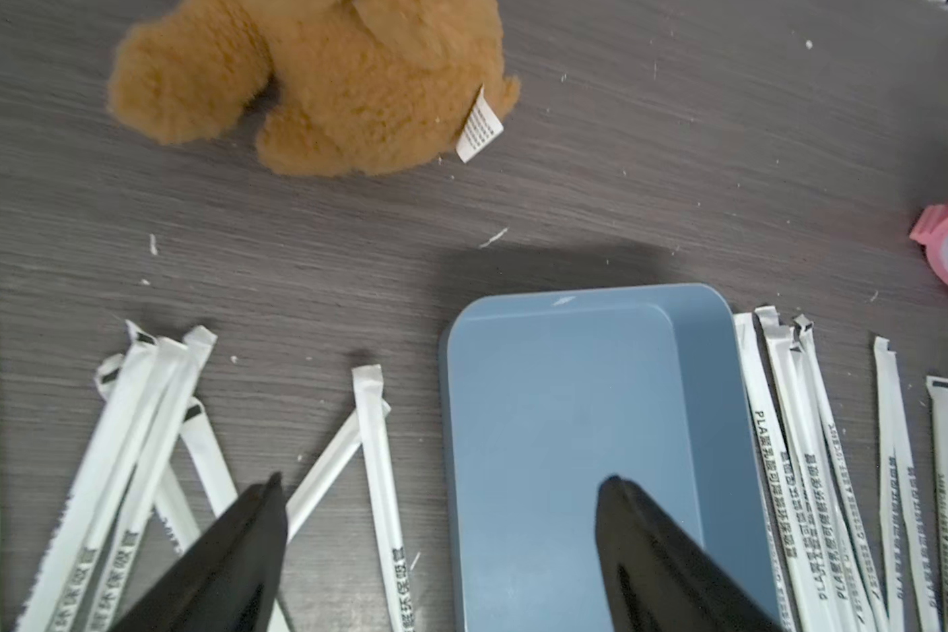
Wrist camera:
### What's the camera's distance to the shallow blue-grey plastic tray seen at (593, 383) (inches)? Reply in plain English.
Somewhere near 11.1 inches.

### Lateral offset, tool tip to the shallow blue-grey plastic tray seen at (593, 383) (inches)? Reply in plain English.
It's 4.0 inches to the right.

